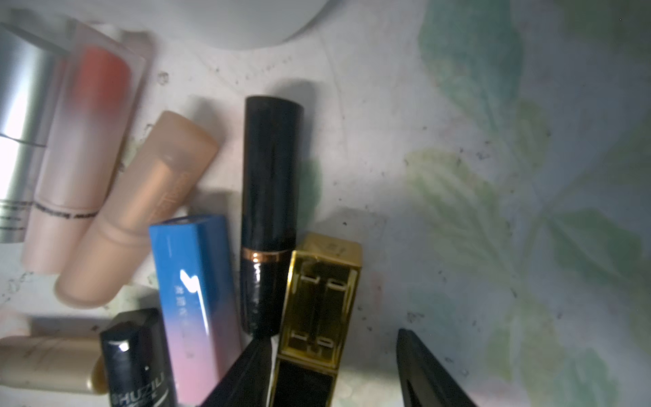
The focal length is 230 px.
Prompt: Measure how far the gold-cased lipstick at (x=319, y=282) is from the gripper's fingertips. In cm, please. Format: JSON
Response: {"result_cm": 3.2}

